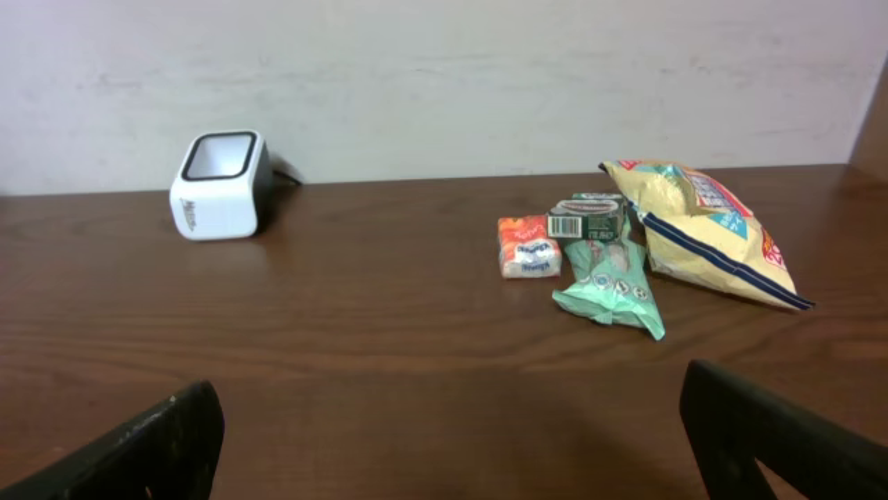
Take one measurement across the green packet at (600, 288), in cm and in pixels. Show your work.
True span ≈ 7.2 cm
Edge pixels: (556, 300), (645, 277)
Span in pixels = √((645 - 556)² + (300 - 277)²) = 92 px
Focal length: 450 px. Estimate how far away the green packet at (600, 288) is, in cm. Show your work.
Distance from the camera = focal length × true span / span in pixels = 450 × 7.2 / 92 = 35.2 cm
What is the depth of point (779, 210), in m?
0.507
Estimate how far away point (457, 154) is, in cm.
59.6
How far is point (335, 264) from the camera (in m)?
0.447
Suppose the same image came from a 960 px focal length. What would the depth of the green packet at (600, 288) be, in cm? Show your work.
Distance from the camera = focal length × true span / span in pixels = 960 × 7.2 / 92 = 75.1 cm
